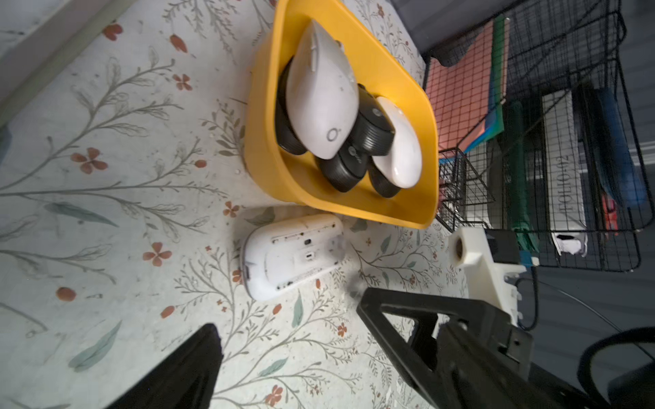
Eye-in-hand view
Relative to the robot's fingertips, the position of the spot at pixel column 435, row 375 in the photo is lower.
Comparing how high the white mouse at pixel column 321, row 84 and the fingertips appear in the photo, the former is higher.
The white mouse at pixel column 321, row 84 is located 15.3 centimeters from the end effector's fingertips.
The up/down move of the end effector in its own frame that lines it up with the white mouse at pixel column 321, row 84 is 8.5 centimeters up.
